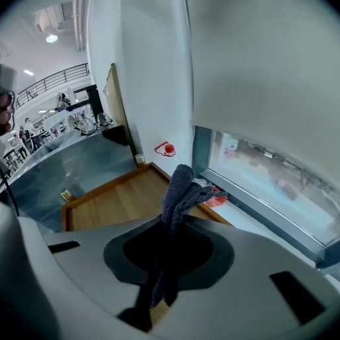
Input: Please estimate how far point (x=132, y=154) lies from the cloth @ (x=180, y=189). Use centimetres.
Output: Roughly 26.3 centimetres in a straight line.
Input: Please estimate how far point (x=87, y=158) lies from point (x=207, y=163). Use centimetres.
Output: Roughly 59.6 centimetres in a straight line.
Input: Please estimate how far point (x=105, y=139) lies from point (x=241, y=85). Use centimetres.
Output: Roughly 38.3 centimetres in a straight line.
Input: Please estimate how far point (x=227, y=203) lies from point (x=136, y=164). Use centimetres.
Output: Roughly 49.2 centimetres in a straight line.
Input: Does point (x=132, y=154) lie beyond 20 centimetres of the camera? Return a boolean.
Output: True
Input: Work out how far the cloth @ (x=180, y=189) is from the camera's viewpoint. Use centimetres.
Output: Roughly 9.3 centimetres from the viewpoint.
